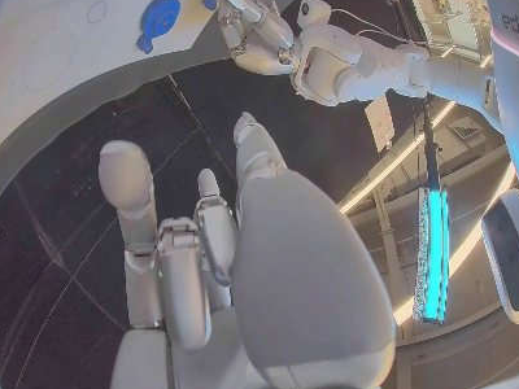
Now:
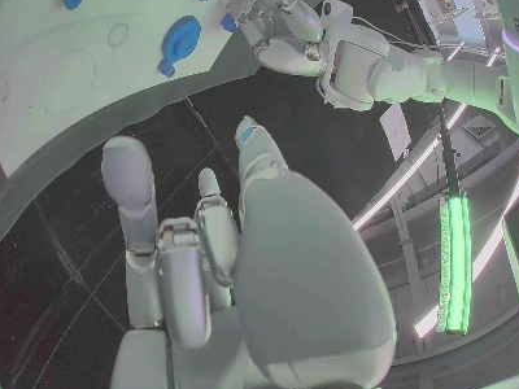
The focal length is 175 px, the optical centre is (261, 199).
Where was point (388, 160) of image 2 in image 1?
[371, 150]
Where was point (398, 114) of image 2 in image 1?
[384, 106]
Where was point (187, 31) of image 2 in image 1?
[166, 8]
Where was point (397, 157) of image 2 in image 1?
[380, 148]
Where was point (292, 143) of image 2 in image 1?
[275, 127]
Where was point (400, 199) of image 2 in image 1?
[383, 190]
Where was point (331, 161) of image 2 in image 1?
[314, 147]
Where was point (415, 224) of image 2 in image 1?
[397, 216]
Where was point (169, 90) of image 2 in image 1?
[148, 67]
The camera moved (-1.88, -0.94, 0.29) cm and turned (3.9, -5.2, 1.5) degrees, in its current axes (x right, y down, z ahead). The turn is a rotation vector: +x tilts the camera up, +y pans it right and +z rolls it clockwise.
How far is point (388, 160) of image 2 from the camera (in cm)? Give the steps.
In image 1: (371, 150)
Lens distortion: too large to triangulate
Estimated depth ≈ 104.9 cm
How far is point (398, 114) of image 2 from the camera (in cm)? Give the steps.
In image 1: (384, 106)
Lens distortion: too large to triangulate
Estimated depth ≈ 97.1 cm
